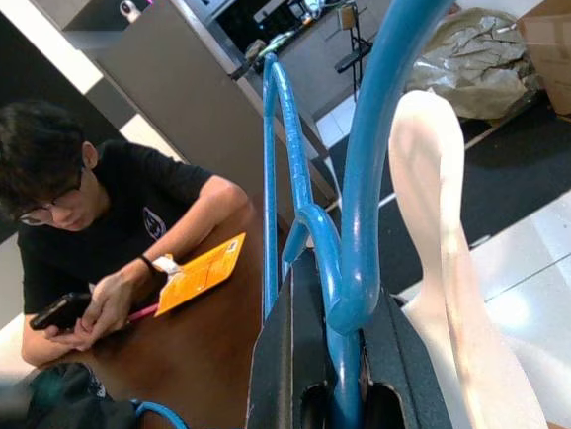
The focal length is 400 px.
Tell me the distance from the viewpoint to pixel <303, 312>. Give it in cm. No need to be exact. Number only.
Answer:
8
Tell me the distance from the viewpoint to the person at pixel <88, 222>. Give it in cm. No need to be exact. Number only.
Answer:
84
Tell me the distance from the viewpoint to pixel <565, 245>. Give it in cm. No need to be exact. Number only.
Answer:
110
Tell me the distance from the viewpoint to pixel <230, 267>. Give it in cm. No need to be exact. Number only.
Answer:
55
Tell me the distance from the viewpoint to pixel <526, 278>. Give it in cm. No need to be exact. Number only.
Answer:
110
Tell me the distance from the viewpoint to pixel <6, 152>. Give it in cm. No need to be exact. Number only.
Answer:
69
